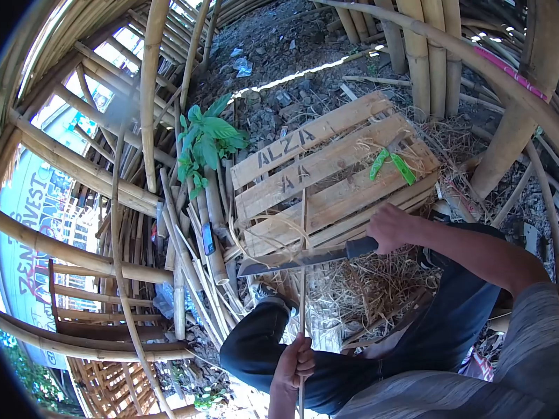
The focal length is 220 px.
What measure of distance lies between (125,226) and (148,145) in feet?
2.565

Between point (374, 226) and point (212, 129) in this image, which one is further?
point (212, 129)

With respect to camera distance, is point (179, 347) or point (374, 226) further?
point (179, 347)

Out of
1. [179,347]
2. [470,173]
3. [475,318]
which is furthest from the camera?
[179,347]

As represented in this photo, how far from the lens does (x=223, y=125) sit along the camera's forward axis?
3.509 feet

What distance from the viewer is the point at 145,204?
1303mm

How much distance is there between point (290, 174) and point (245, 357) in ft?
1.693

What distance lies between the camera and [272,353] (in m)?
0.436

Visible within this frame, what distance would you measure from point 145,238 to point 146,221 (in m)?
0.137

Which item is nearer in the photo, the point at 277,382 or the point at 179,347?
the point at 277,382

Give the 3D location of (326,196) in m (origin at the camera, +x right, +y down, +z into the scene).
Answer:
(0.126, -0.035, 0.561)

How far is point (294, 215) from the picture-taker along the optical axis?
0.583 metres

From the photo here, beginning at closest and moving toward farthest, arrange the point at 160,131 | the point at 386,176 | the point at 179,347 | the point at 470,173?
the point at 386,176, the point at 470,173, the point at 179,347, the point at 160,131

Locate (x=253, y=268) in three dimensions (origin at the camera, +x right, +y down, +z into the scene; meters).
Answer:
(-0.068, 0.150, 0.528)

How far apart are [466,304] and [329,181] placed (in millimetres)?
766

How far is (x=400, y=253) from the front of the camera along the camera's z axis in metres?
0.724

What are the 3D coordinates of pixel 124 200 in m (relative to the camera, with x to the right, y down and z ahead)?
(-1.082, -0.055, 1.205)

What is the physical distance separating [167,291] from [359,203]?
124.8 cm

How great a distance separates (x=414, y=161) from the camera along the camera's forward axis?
466 mm

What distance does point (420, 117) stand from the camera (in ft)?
2.600

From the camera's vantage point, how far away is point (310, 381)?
0.422m

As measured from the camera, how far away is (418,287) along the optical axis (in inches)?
27.10

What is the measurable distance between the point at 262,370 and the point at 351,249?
13.74 inches
